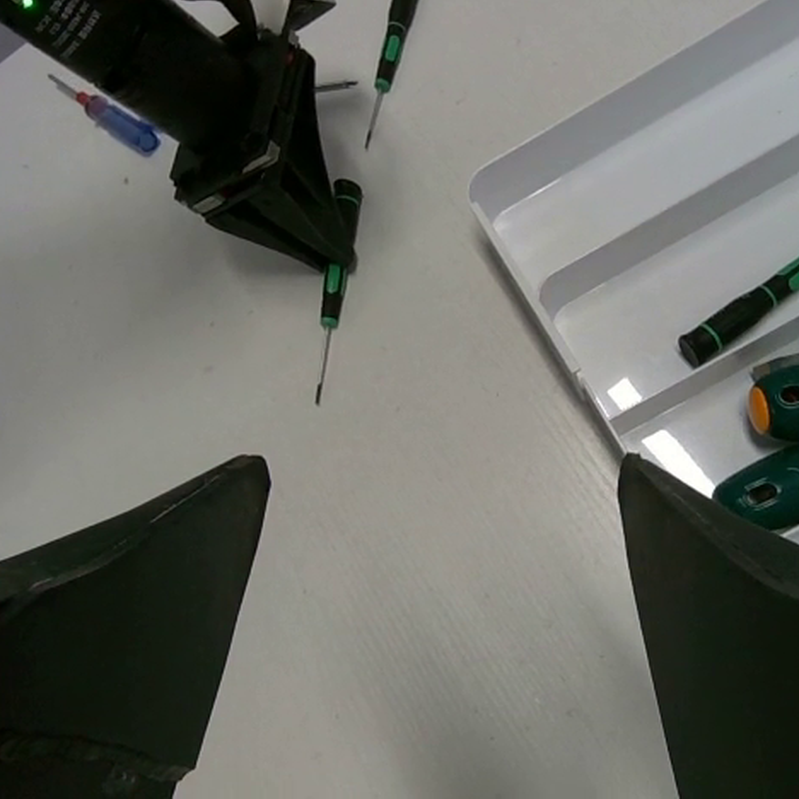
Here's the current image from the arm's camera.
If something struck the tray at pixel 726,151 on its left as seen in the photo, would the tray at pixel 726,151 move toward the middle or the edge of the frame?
the edge
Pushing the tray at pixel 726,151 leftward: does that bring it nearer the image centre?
yes
